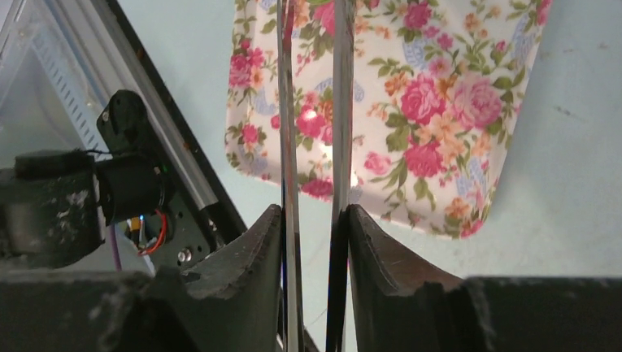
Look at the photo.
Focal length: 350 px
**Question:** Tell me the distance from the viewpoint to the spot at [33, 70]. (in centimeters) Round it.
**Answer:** 46 centimeters

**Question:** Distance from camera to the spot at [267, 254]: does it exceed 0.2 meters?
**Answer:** no

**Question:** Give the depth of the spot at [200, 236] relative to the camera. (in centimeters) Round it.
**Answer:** 35 centimeters

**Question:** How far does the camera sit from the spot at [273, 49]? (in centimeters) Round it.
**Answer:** 28 centimeters

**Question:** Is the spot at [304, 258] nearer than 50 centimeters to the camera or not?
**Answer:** yes

